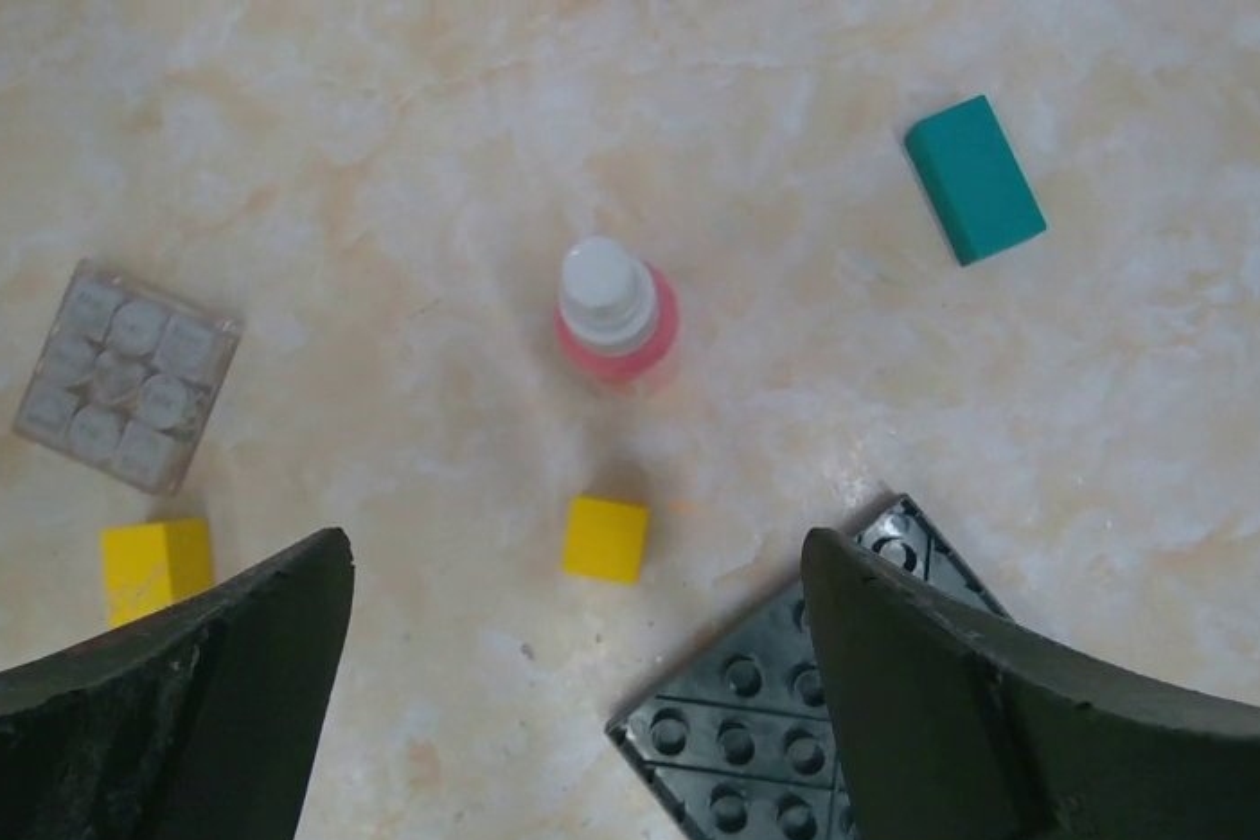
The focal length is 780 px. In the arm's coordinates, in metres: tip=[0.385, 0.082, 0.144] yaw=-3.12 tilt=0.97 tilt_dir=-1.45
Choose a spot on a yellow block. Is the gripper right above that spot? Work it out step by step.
Yellow block: pixel (155, 553)
Spot straight below the gripper: (624, 529)
Offset right in the image: about -0.161 m
Offset up in the image: about -0.011 m
Image right, in the arm's axes = (cos(yaw), sin(yaw)) = (cos(-3.12), sin(-3.12)) = (-1.000, -0.022)
Image up, in the arm's axes = (-sin(yaw), cos(yaw)) = (0.022, -1.000)
Move = offset right * image right + offset up * image up = -0.161 * (-1.000, -0.022) + (-0.011) * (0.022, -1.000) = (0.161, 0.015) m
Target = tip + move = (0.385, 0.082) + (0.161, 0.015) = (0.546, 0.097) m
Distance to move = sqrt(0.161^2 + 0.015^2) = 0.162 m
Lined up (within 0.02 m)? 0.162 >= 0.02, so no
